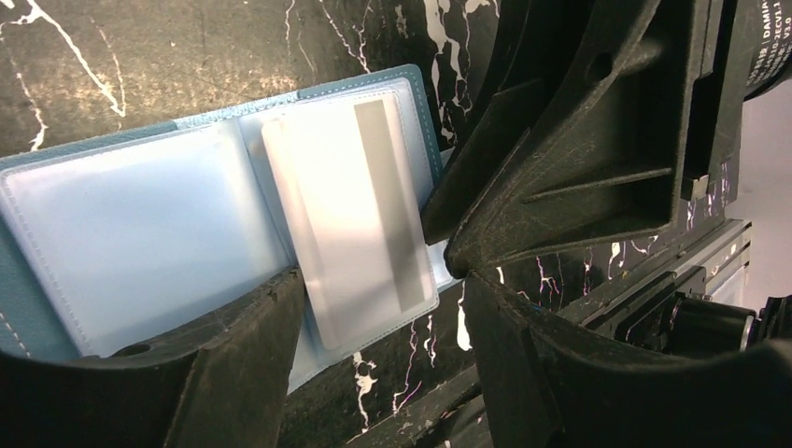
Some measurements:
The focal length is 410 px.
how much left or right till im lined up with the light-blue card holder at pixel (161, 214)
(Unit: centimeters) left: 6.6 centimeters
